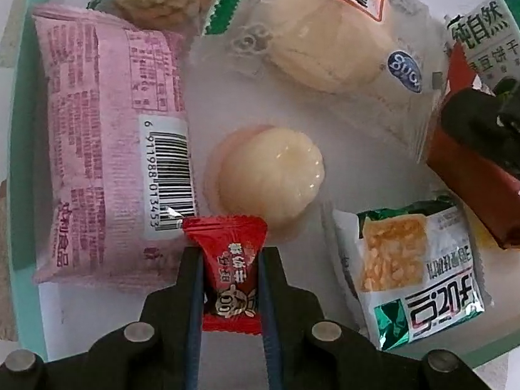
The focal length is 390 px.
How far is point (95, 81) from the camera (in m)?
0.118
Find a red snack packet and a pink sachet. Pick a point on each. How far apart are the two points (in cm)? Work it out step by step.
Red snack packet: at (232, 243), depth ~ 11.7 cm
Pink sachet: at (118, 135), depth ~ 11.5 cm
Difference across the image ~ 4.8 cm
Depth difference = 11.7 - 11.5 = 0.2 cm
Distance = sqrt(difference across the image**2 + depth difference**2) = sqrt(4.8**2 + 0.2**2) = 4.8 cm
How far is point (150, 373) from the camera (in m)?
0.069
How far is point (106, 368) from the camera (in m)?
0.065
